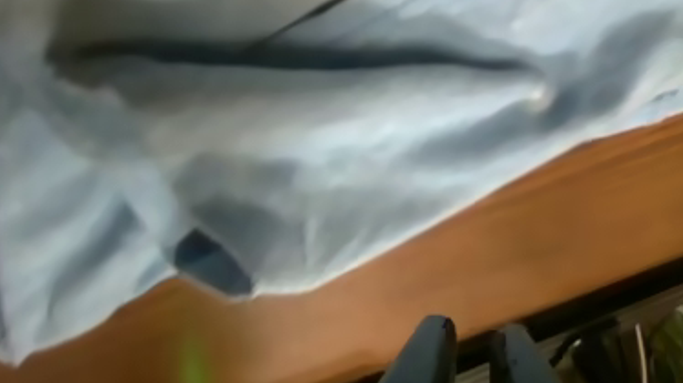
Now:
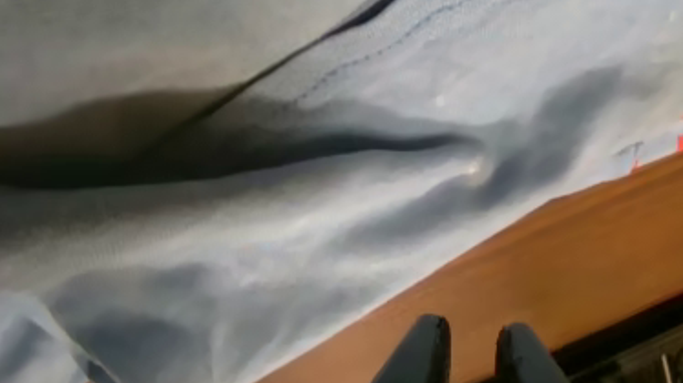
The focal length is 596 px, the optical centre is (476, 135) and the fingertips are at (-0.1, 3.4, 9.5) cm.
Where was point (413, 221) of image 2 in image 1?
[482, 139]
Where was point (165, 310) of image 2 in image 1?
[266, 199]
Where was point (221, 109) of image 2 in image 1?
[334, 8]
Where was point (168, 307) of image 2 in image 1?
[269, 196]
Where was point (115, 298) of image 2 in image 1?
[226, 181]
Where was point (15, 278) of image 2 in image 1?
[164, 142]
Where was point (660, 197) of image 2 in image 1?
[674, 155]
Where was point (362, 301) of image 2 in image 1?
[429, 213]
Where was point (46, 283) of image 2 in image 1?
[177, 157]
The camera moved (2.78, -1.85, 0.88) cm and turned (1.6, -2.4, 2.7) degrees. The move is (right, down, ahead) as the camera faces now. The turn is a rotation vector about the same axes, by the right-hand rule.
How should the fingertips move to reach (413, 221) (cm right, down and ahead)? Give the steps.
In image 1: (482, 139)
Lens distortion: small
Without the rotation = (482, 139) rotated by (-1.6, 2.4, -2.7) degrees = (508, 155)
Shift in x = 508 - 413 = 95 px
Pixels from centre = 508 - 476 = 32 px
Depth = (focal length * move right - pixels from centre * move ahead) / shift = (596 * 2.78 - 32 * 0.88) / 95 = (1656.88 - 28.16) / 95 = 1628.72 / 95 = 17.1 cm
Right of the camera = (x - centre x) * depth / focal length = (413 - 476) * 17.1 / 596 = -1.8 cm
Down from the camera = (y - centre y) * depth / focal length = (221 - 135) * 17.1 / 596 = 2.5 cm
From the fingertips = (right, down, depth) - fingertips = (-1.8, 2.5, 17.1) - (-0.1, 3.4, 9.5) = (-1.7, -0.9, 7.6) cm
Between the fingers? no
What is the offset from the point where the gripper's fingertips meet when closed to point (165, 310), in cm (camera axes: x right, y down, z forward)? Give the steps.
In image 1: (266, 199)
Lens distortion: small
Without the rotation = (266, 199) rotated by (-1.6, 2.4, -2.7) degrees = (297, 224)
Shift in x = 297 - 165 = 132 px
Pixels from centre = 297 - 476 = -179 px
Depth = (focal length * move right - pixels from centre * move ahead) / shift = (596 * 2.78 - (-179) * 0.88) / 132 = (1656.88 - (-157.52)) / 132 = 1814.4 / 132 = 13.7 cm
Right of the camera = (x - centre x) * depth / focal length = (165 - 476) * 13.7 / 596 = -7.1 cm
Down from the camera = (y - centre y) * depth / focal length = (310 - 135) * 13.7 / 596 = 4.0 cm
From the fingertips = (right, down, depth) - fingertips = (-7.1, 4.0, 13.7) - (-0.1, 3.4, 9.5) = (-7.0, 0.6, 4.2) cm
Between the fingers? no
